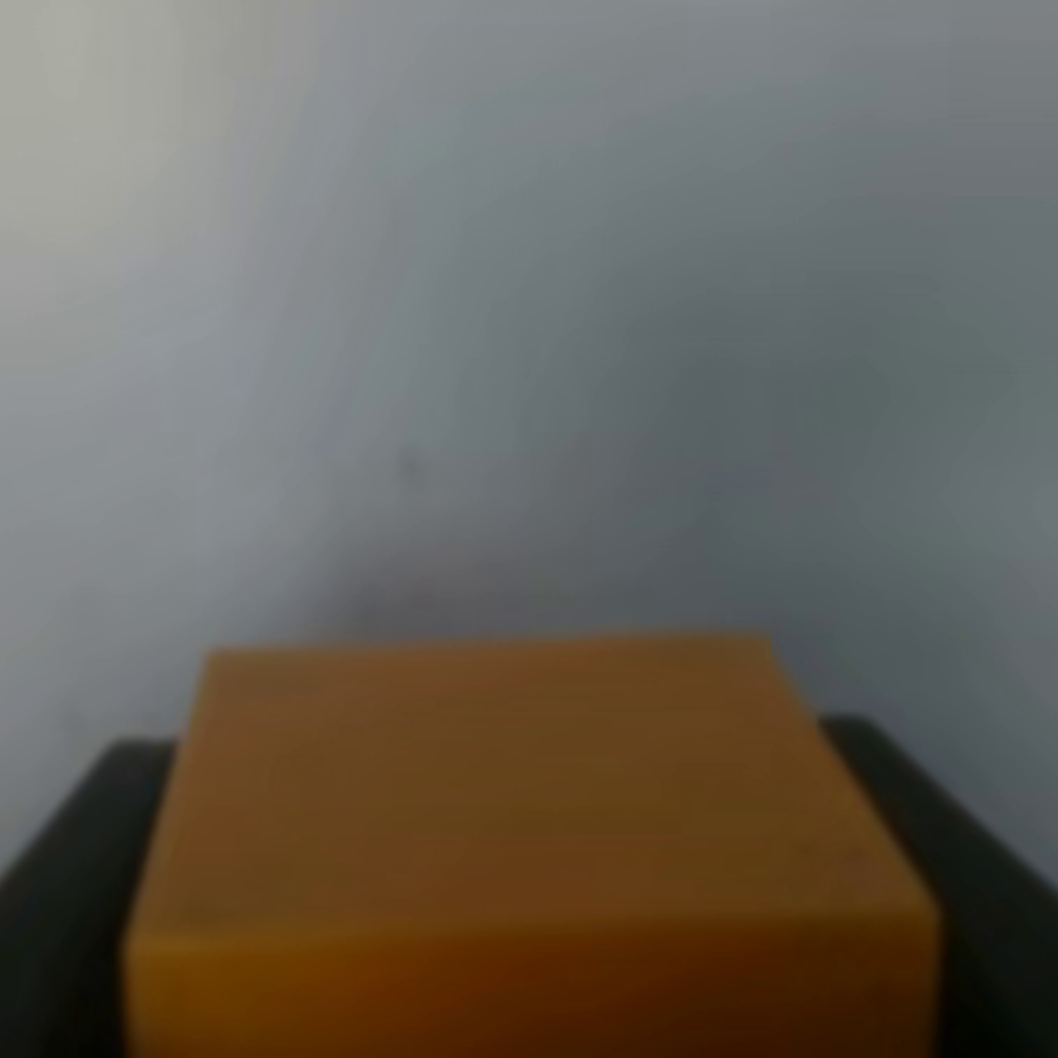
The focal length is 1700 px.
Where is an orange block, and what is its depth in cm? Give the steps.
Position in the image: (545, 847)
Endpoints: (154, 847), (894, 847)
Apparent size = 894 - 154 = 740 px
Physical size: about 4.5 cm
Depth = focal length * physical size / apparent size = 1700 * 4.5 / 740 = 10.3 cm
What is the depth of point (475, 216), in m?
0.165
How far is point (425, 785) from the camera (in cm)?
11.1
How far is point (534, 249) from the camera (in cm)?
16.6
